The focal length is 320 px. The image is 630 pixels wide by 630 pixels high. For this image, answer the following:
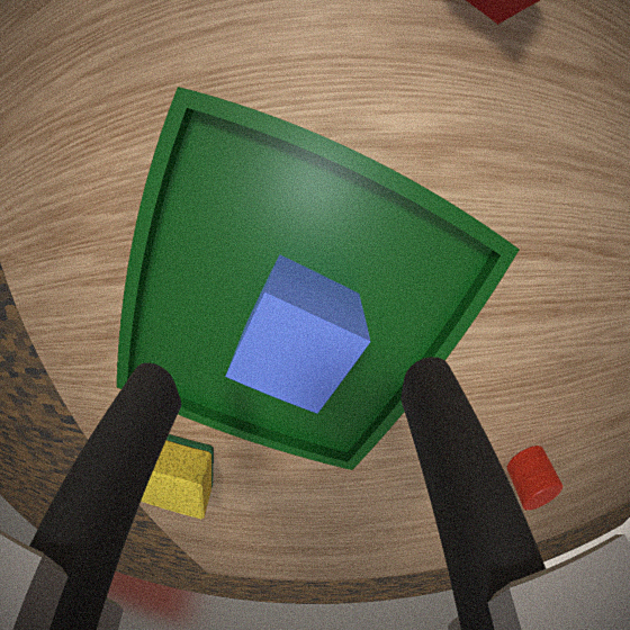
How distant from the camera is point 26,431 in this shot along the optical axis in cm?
144.2

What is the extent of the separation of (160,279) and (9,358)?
5.949ft

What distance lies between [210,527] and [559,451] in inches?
14.84

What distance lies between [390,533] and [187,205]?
363mm

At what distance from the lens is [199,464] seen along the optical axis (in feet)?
0.667

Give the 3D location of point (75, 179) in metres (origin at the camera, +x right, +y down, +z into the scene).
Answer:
(-0.129, -0.073, 0.131)

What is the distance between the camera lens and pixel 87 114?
11.5cm

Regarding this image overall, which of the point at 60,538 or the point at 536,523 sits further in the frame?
the point at 536,523

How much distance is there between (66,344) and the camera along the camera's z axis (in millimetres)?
183

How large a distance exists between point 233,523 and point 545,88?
433mm

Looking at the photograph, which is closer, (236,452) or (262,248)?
(262,248)

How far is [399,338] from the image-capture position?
17.0cm

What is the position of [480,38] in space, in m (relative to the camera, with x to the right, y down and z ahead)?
(0.077, -0.128, 0.097)

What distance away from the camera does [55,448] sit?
1.480m

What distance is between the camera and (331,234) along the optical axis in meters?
0.145

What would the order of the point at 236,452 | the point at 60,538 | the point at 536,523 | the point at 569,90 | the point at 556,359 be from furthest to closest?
the point at 536,523, the point at 236,452, the point at 556,359, the point at 569,90, the point at 60,538

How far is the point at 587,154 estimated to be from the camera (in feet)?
0.385
